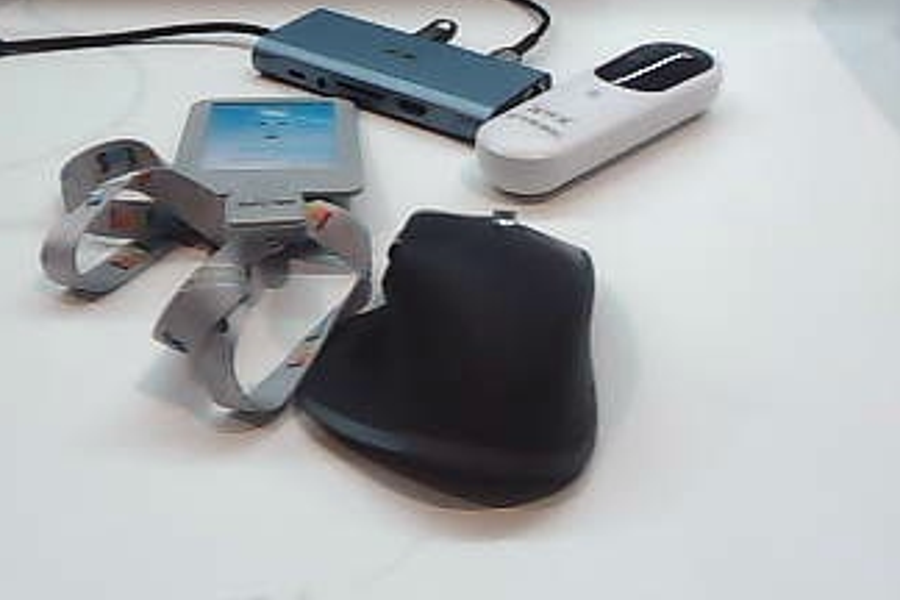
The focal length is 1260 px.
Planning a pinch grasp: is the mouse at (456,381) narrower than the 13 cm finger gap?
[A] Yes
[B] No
A
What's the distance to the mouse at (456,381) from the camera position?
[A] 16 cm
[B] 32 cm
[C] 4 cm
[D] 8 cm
B
